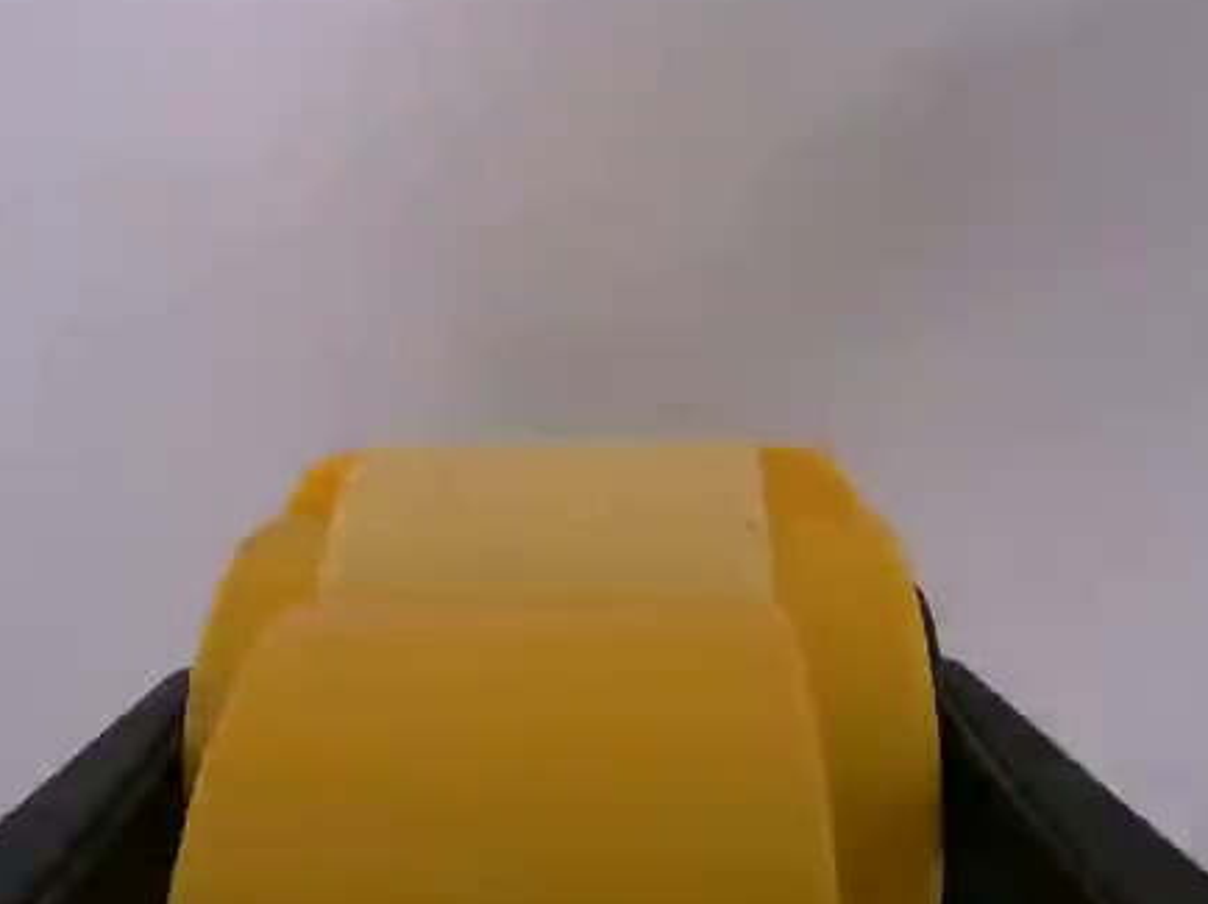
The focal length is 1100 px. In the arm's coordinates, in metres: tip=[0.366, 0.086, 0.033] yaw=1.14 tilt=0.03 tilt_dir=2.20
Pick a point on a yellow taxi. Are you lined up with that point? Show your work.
Yellow taxi: pixel (513, 760)
Spot straight below the gripper: (570, 375)
Gap right in the picture ≈ -0.004 m
Gap up in the picture ≈ 0.025 m, ignoring height (the point only appears below the landing spot because of the viewpoint)
Picture right, in the arm's axes = (cos(yaw), sin(yaw)) = (cos(1.14), sin(1.14)) = (0.418, 0.909)
Picture up, in the arm's axes = (-sin(yaw), cos(yaw)) = (-0.909, 0.418)
Move = gap right · picture right + gap up · picture up = -0.004 · (0.418, 0.909) + 0.025 · (-0.909, 0.418) = (-0.024, 0.007) m
Target = tip + move = (0.366, 0.086) + (-0.024, 0.007) = (0.342, 0.093) m
Length of the move = √((-0.024)² + 0.007²) = 0.025 m
Lined up (within 0.02 m)? 0.025 ≥ 0.02, so no
